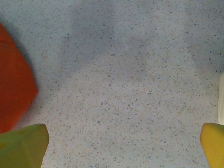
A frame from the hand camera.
L/R offset to the orange t-shirt at (9, 91) (cm; count right as positive):
-19.9
fingertips to the orange t-shirt at (9, 91) along approach axis (cm):
16.5
